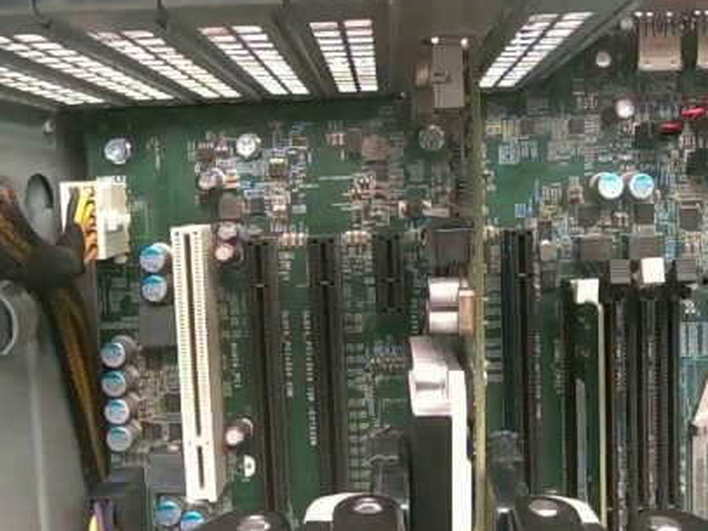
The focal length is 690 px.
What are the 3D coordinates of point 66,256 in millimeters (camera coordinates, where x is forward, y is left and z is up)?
(172, 70, 2)

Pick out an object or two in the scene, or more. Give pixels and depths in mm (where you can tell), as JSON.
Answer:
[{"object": "gpu", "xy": [437, 397]}, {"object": "motherboard", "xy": [682, 251], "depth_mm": 216}]

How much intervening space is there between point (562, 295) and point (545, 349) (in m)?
0.019

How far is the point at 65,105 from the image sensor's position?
20.6 centimetres

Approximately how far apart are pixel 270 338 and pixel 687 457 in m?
0.143

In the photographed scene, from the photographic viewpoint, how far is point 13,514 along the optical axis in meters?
0.191

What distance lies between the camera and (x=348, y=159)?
21.9 cm

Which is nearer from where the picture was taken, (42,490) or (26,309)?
(26,309)

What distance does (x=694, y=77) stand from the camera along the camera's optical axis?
0.208m

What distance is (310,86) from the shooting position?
19.1 centimetres

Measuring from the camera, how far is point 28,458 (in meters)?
0.201

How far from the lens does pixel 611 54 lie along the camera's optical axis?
0.204 metres

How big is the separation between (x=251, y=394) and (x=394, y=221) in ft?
0.239

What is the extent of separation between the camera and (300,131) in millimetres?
219

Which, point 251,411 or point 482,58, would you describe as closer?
point 482,58

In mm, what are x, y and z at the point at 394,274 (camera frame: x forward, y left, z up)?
(218, -13, -3)

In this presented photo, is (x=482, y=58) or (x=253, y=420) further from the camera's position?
(x=253, y=420)

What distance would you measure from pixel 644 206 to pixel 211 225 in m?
0.139
